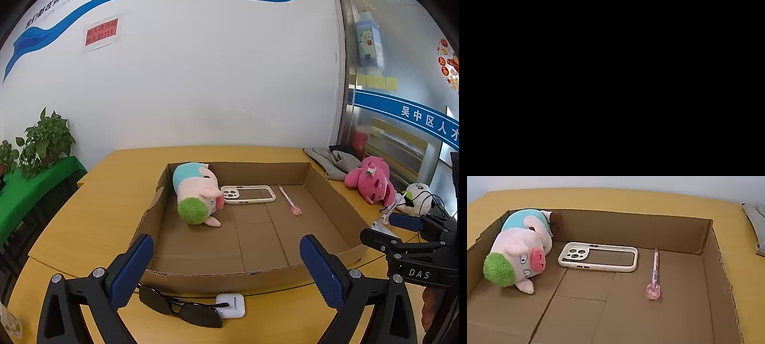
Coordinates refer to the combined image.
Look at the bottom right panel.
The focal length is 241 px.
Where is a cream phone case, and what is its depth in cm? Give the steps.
Position in the image: (598, 257)
Endpoints: (560, 254), (637, 260)
Span in the image = sqrt((637 - 560)^2 + (260 - 254)^2) = 77 px
Actual span: about 15.3 cm
Distance = focal length * actual span / span in the image = 241 * 15.3 / 77 = 47.9 cm
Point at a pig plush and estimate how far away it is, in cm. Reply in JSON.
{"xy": [520, 256], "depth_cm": 35.8}
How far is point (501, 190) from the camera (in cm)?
92.4
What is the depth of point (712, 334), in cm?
32.3
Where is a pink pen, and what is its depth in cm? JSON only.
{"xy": [653, 276], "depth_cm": 40.8}
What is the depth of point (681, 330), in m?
0.330
